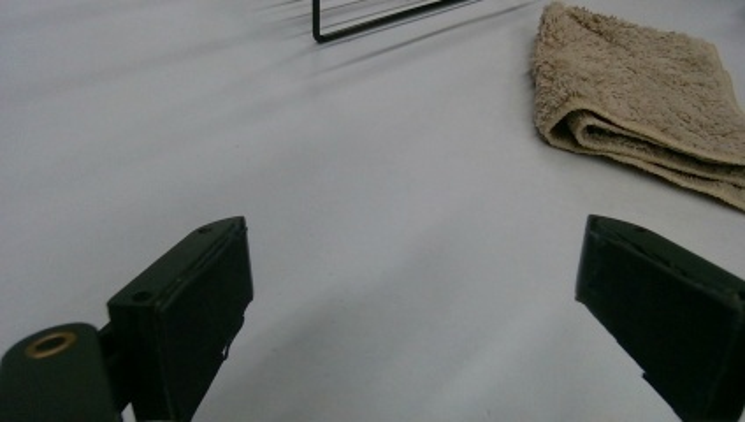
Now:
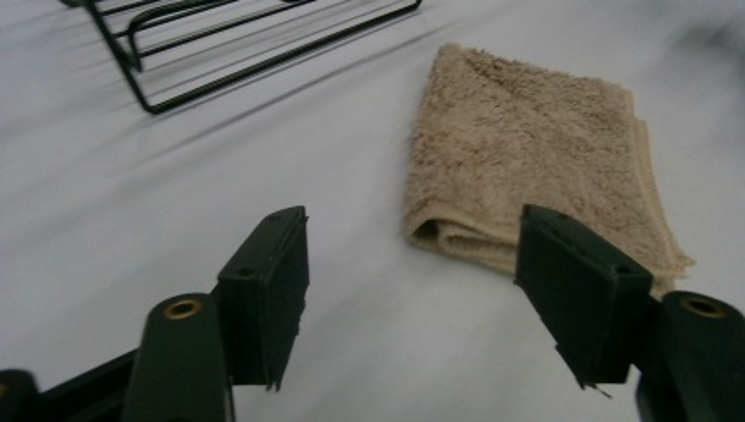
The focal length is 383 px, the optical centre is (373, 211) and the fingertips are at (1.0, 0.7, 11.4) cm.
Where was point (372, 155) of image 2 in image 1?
[498, 82]
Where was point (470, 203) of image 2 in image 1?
[599, 105]
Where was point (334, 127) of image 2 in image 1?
[463, 62]
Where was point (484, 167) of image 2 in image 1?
[602, 85]
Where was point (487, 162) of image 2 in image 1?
[604, 82]
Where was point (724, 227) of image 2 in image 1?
out of view
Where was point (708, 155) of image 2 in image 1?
out of view
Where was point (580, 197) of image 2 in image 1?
[686, 113]
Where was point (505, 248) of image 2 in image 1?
[630, 142]
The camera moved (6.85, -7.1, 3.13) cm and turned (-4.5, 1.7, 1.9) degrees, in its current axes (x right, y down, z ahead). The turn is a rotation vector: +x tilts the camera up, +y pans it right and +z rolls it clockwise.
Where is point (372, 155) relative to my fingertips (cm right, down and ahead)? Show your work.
Same point in image 1: (498, 82)
Lens distortion: small
With the camera's turn undone = (498, 82) rotated by (4.5, -1.7, -1.9) degrees = (484, 45)
Disparity in x = 484 − 372 = 112 px
Pixels from centre = 484 − 373 = 111 px
Depth = (focal length × move right − pixels from centre × move ahead) ÷ disparity = (383 × 6.85 − 111 × 3.13) ÷ 112 = (2623.55 − 347.43) ÷ 112 = 2276.12 ÷ 112 = 20.3 cm
Right of the camera = (x − centre x) × depth ÷ focal length = (372 − 373) × 20.3 ÷ 383 = -0.1 cm
Down from the camera = (y − centre y) × depth ÷ focal length = (155 − 211) × 20.3 ÷ 383 = -3.0 cm
From the fingertips = (right, down, depth) − fingertips = (-0.1, -3.0, 20.3) − (1.0, 0.7, 11.4) = (-1.1, -3.7, 8.9) cm
Is that point where the fingertips would close? no
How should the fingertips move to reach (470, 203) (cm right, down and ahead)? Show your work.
Same point in image 1: (599, 105)
Lens distortion: small
With the camera's turn undone = (599, 105) rotated by (4.5, -1.7, -1.9) degrees = (585, 67)
Disparity in y = 67 − 203 = -136 px
Pixels from centre = 67 − 211 = -144 px
Depth = (focal length × move down − pixels from centre × move ahead) ÷ disparity = (383 × (-7.1) − (-144) × 3.13) ÷ (-136) = (-2719.3 − (-450.72)) ÷ (-136) = -2268.58 ÷ (-136) = 16.7 cm
Right of the camera = (x − centre x) × depth ÷ focal length = (470 − 373) × 16.7 ÷ 383 = 4.2 cm
Down from the camera = (y − centre y) × depth ÷ focal length = (203 − 211) × 16.7 ÷ 383 = -0.3 cm
From the fingertips = (right, down, depth) − fingertips = (4.2, -0.3, 16.7) − (1.0, 0.7, 11.4) = (3.2, -1.0, 5.3) cm
Is that point where the fingertips would close? no
